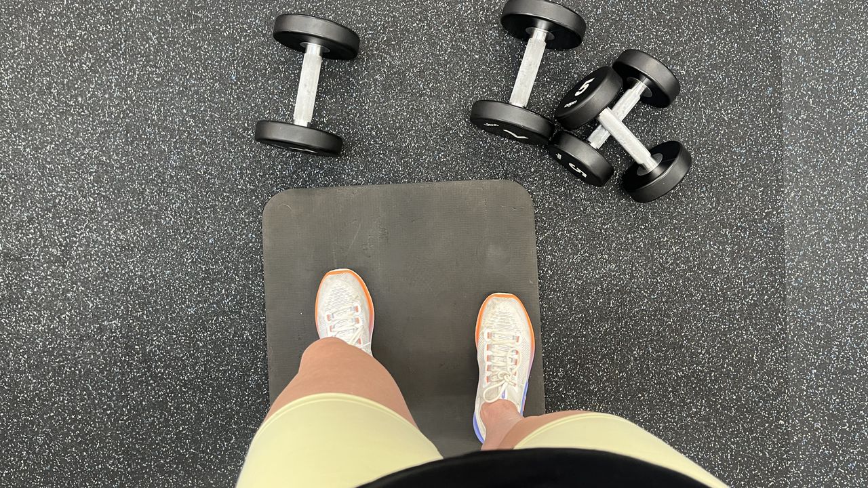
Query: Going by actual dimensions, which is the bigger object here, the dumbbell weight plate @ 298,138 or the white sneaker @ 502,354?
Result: the white sneaker
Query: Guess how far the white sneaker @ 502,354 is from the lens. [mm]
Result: 1033 mm
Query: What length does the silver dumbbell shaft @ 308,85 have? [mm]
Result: 133 mm
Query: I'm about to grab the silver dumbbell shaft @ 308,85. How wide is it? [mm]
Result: 31 mm
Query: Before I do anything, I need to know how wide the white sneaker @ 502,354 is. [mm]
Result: 94 mm
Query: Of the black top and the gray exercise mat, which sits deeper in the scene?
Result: the gray exercise mat
